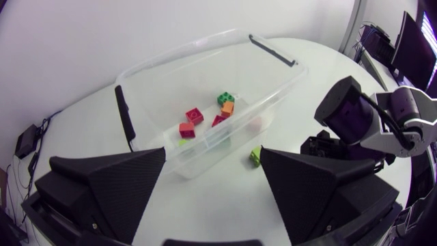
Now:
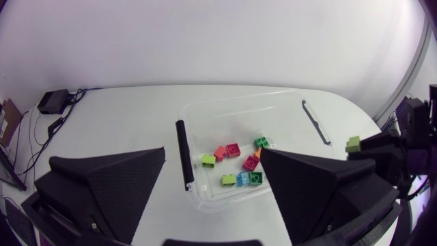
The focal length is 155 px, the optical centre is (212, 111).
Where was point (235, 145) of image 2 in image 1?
[195, 109]
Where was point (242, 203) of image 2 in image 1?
[227, 169]
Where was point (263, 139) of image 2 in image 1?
[226, 93]
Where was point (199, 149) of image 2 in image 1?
[160, 127]
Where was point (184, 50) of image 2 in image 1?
[124, 40]
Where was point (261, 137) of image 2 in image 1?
[222, 92]
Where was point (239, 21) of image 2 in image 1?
out of view
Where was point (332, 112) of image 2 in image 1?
[294, 54]
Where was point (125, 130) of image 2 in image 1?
[90, 137]
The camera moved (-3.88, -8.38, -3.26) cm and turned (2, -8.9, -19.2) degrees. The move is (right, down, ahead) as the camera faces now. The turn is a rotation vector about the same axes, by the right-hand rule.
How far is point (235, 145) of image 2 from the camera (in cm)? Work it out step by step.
Same point in image 1: (195, 109)
Lens distortion: small
With the camera's turn undone = (195, 109) rotated by (-2, 8.9, 19.2) degrees = (219, 113)
Shift in y = 113 − 145 = -32 px
Pixels from centre = 113 − 111 = 2 px
Depth = (focal length × move down − pixels from centre × move ahead) / shift = (155 × (-8.38) − 2 × (-3.26)) / (-32) = (-1298.9 − (-6.52)) / (-32) = -1292.38 / (-32) = 40.4 cm
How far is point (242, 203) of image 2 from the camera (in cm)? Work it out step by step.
Same point in image 1: (227, 169)
Lens distortion: too large to triangulate
Depth by eye ≈ 32.2 cm
